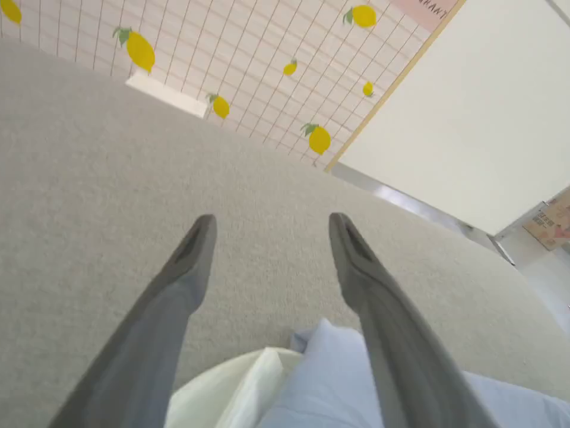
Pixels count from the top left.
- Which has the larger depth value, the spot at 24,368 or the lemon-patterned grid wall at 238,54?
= lemon-patterned grid wall at 238,54
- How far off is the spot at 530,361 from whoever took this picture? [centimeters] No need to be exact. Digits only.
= 40
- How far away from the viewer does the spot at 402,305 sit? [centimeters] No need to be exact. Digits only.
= 7
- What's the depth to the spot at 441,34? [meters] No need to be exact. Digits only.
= 0.91
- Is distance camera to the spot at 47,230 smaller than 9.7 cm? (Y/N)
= N
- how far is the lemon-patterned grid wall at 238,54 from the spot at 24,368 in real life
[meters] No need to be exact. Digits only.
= 0.80
